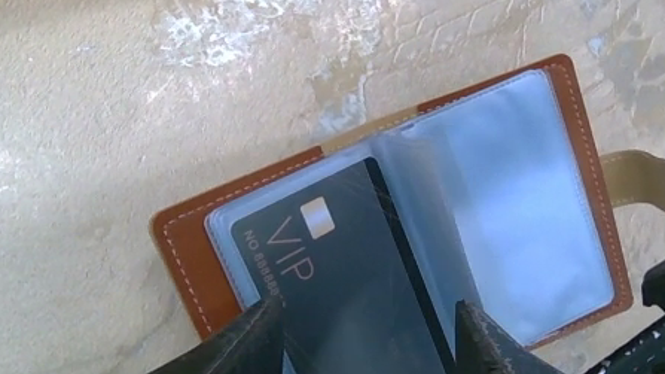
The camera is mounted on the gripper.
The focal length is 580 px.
Measured along the approach axis, the fingertips are short of the card holder at (435, 148) by 6.7 cm.
The separation between the fingertips and the dark grey VIP card at (328, 249) measures 3.3 cm.
The side offset from the fingertips to the card holder at (435, 148) works out to 2.1 cm right.
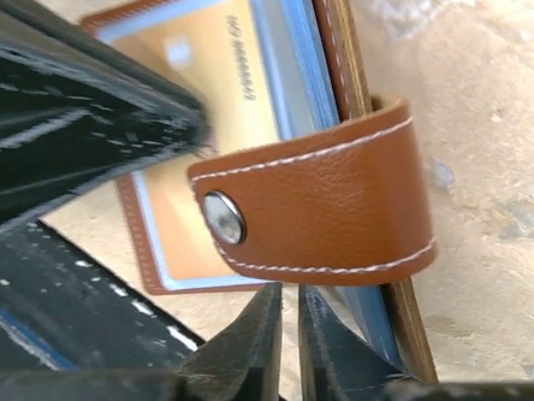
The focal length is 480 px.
Measured along the approach axis, the fingertips are short of the gold card at (206, 49) by 5.6 cm.
The side offset from the fingertips to the gold card at (206, 49) works out to 2.5 cm left.
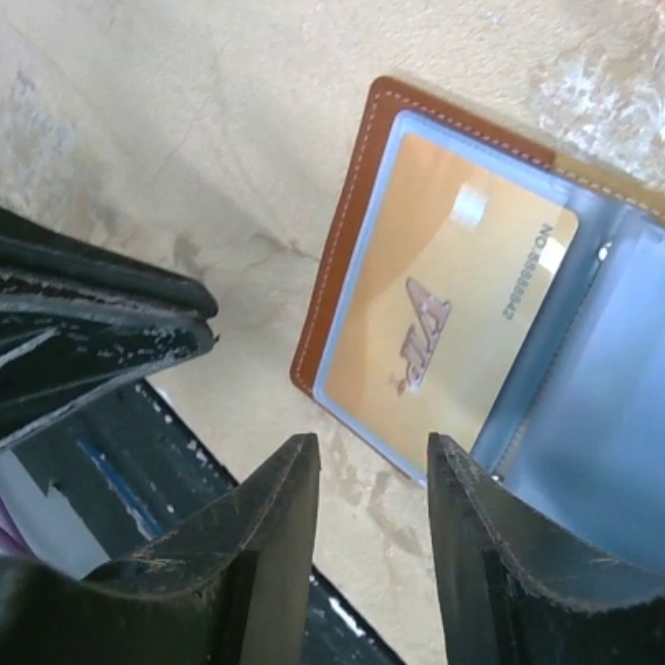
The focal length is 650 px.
Measured along the approach axis, the fingertips are short of the gold credit card at (459, 252) by 4.7 cm.
The side offset from the fingertips to the gold credit card at (459, 252) works out to 2.3 cm right.
